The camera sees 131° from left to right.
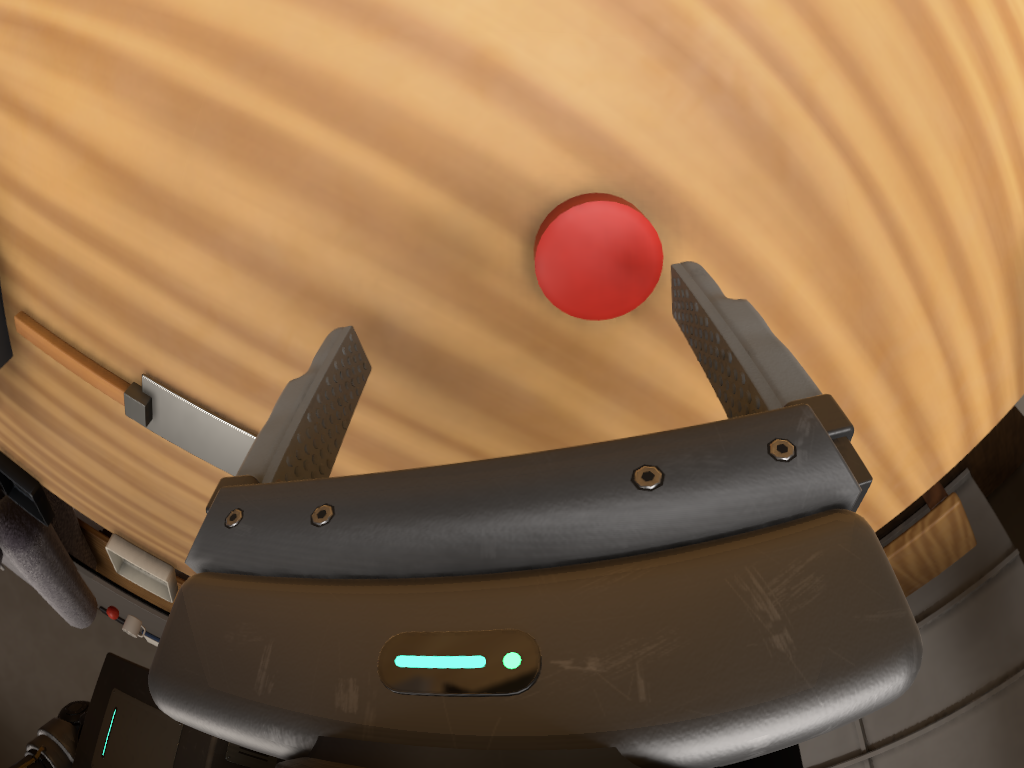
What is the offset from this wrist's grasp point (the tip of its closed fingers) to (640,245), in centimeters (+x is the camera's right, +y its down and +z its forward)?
(5.0, -3.1, 1.2)

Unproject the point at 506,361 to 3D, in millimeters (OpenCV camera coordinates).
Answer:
(-3, -11, 216)

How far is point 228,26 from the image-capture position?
113 mm

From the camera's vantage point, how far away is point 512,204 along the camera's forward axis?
0.168 metres

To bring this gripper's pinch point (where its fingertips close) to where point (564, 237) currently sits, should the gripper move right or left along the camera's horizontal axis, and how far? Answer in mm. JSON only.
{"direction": "right", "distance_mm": 20}

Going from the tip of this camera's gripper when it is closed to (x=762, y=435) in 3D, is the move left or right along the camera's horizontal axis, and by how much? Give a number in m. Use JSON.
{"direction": "right", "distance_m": 0.038}

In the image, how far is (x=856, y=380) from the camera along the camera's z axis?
220 mm

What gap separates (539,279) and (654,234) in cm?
4.9

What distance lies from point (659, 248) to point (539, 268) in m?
0.048

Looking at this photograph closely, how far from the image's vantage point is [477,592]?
50 mm

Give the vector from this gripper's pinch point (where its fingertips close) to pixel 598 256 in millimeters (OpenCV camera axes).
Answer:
(34, -26, 15)

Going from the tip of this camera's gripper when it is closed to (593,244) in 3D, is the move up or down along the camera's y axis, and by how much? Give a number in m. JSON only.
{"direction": "up", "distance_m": 0.030}

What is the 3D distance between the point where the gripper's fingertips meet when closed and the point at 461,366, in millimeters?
72

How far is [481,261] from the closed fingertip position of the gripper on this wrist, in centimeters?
4.5

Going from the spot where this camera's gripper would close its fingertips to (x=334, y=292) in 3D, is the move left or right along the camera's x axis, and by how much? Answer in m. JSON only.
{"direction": "left", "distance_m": 0.081}

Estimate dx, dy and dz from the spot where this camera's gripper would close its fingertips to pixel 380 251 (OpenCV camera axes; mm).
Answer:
(-56, -34, 29)

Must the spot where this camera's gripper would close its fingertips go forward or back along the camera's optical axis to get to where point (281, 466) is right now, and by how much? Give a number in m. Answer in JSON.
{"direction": "back", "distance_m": 0.051}

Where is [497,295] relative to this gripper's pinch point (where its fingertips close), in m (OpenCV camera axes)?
(-0.006, -0.016, 0.043)

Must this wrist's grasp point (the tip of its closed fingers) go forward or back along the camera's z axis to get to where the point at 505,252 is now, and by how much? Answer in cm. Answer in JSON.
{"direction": "forward", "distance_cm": 3.0}

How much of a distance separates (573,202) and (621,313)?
5.1 cm
